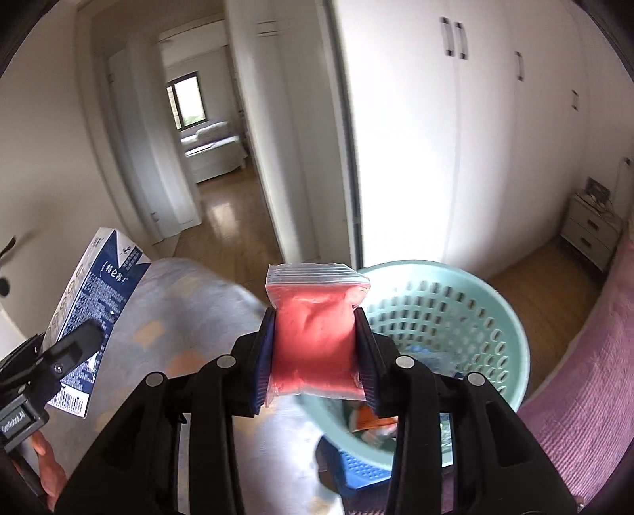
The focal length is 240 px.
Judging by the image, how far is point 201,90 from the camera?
12.077 feet

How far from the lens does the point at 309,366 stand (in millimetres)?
96

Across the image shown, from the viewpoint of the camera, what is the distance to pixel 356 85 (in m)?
0.409

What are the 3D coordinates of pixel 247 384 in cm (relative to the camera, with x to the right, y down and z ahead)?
(-2.3, 4.2, 7.1)

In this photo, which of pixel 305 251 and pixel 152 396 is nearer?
pixel 152 396

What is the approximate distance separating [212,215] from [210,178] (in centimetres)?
133.7

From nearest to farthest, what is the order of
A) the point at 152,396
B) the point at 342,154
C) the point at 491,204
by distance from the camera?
the point at 152,396
the point at 342,154
the point at 491,204

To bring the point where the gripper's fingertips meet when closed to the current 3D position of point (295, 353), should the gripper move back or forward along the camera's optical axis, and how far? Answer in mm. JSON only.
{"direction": "back", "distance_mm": 30}

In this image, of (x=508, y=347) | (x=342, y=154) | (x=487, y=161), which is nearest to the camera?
(x=508, y=347)

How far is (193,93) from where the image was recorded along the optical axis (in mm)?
3701

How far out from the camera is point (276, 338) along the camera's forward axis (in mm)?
103

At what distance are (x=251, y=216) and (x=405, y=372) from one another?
2.258m

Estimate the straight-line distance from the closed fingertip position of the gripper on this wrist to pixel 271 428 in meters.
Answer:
0.123

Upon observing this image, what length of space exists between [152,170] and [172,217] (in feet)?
1.755

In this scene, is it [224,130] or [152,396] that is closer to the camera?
[152,396]

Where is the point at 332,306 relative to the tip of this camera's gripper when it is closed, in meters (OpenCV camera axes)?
(0.007, -0.014, -0.017)

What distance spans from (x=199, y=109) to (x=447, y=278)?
5436 millimetres

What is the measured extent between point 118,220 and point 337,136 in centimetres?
108.8

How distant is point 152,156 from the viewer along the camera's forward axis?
1.739 meters

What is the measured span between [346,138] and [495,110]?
568 millimetres

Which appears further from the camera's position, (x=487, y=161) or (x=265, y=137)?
(x=265, y=137)

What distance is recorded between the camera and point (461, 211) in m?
0.733

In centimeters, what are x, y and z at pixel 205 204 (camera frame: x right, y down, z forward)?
(-133.2, -63.8, 267.8)

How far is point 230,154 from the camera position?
3.283m

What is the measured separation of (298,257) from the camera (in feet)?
4.476

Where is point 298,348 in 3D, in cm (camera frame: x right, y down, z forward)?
(-0.8, 3.9, 10.0)

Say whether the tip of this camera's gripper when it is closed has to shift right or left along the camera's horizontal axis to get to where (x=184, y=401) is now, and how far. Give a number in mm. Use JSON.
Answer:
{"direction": "left", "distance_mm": 45}
